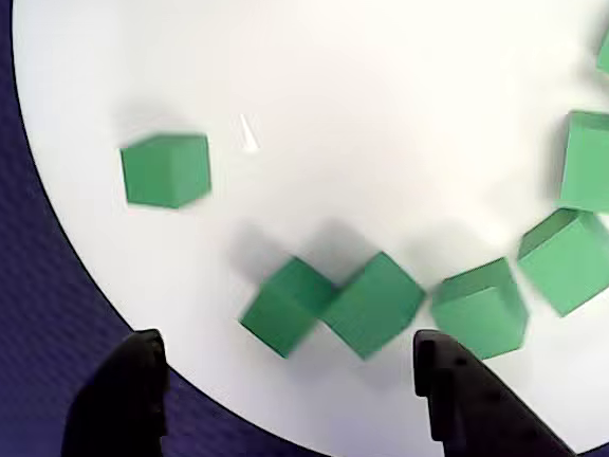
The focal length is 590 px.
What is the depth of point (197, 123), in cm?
20.5
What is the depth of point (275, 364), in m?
0.228
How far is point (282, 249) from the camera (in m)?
0.211
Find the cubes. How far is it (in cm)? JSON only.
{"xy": [373, 304], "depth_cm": 17.9}
